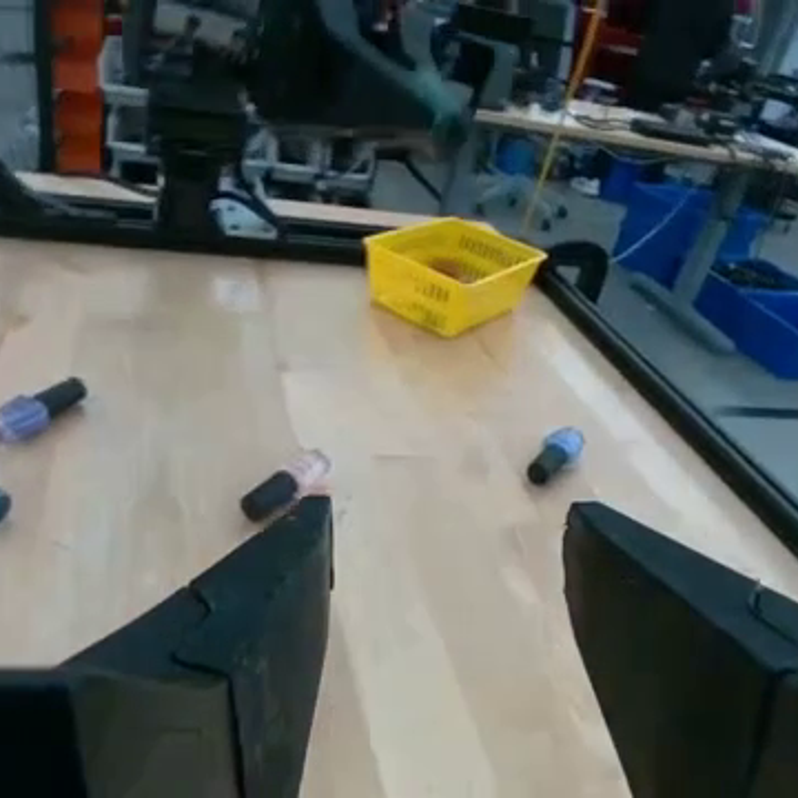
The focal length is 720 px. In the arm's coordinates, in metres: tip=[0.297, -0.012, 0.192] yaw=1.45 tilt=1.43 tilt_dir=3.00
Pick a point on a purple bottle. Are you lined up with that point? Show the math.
Purple bottle: pixel (23, 417)
Spot straight below the gripper: below the picture
Offset right in the picture ≈ -0.183 m
Offset up in the picture ≈ 0.257 m
Picture right, in the arm's axes = (cos(yaw), sin(yaw)) = (cos(1.45), sin(1.45)) = (0.121, 0.993)
Picture up, in the arm's axes = (-sin(yaw), cos(yaw)) = (-0.993, 0.121)
Move = offset right × picture right + offset up × picture up = -0.183 × (0.121, 0.993) + 0.257 × (-0.993, 0.121) = (-0.277, -0.151) m
Goal = tip + move = (0.297, -0.012) + (-0.277, -0.151) = (0.020, -0.163) m
Distance to move = √((-0.277)² + (-0.151)²) = 0.315 m
Lined up (within 0.02 m)? 0.315 ≥ 0.02, so no
